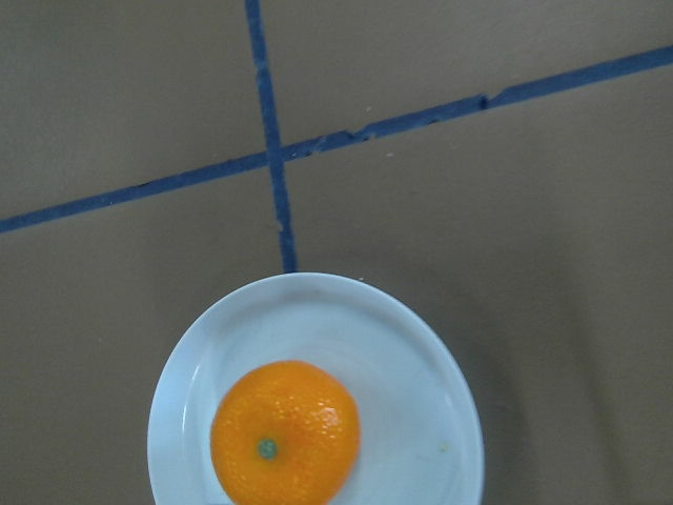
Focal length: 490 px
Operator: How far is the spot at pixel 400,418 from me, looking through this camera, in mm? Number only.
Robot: 259
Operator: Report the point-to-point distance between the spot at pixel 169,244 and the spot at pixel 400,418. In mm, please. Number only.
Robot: 180
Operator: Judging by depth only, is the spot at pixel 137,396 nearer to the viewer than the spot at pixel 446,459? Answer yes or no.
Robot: no
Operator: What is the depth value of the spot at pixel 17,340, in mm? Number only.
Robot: 341
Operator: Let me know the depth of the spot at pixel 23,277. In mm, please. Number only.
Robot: 345
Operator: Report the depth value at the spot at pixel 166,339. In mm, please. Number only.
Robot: 310
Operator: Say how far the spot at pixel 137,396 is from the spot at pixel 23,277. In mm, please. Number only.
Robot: 125
